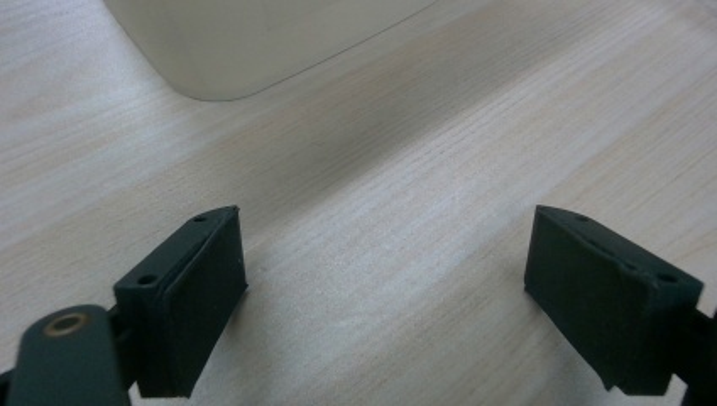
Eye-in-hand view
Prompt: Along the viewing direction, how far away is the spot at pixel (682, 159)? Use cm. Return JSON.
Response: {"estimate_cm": 12.8}

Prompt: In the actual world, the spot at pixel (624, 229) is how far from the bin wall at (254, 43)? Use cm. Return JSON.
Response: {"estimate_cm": 13.3}

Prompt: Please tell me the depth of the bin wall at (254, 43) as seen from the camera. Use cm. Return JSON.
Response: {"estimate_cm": 12.1}

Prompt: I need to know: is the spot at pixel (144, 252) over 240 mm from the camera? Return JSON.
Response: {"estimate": false}

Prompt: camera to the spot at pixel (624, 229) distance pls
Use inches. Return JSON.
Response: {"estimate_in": 4.5}

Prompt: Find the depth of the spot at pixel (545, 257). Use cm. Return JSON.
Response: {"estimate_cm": 8.4}

